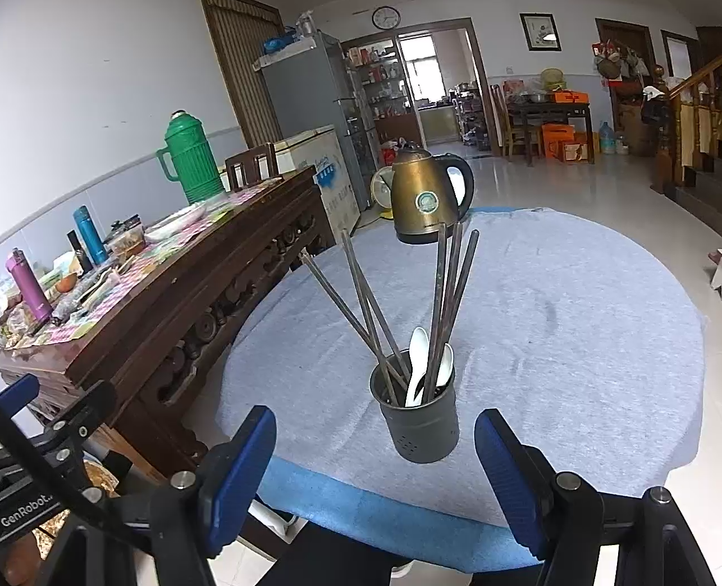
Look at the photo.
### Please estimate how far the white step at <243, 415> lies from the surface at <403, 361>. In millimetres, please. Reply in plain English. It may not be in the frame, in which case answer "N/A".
N/A

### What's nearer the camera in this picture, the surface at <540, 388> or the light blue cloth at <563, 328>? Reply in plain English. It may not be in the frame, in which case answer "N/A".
In the comparison between the surface at <540, 388> and the light blue cloth at <563, 328>, the closer to the camera is the surface at <540, 388>.

